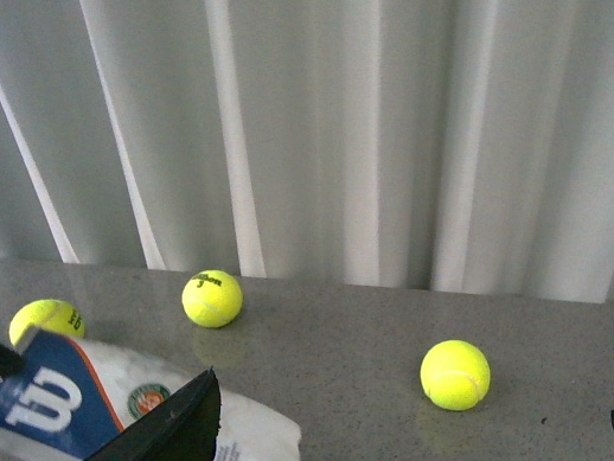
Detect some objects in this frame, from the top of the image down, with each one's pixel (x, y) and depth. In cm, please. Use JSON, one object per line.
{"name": "yellow tennis ball", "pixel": [212, 299], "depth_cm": 54.3}
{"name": "yellow tennis ball", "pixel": [55, 315], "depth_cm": 49.7}
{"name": "yellow tennis ball", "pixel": [455, 375], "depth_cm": 43.3}

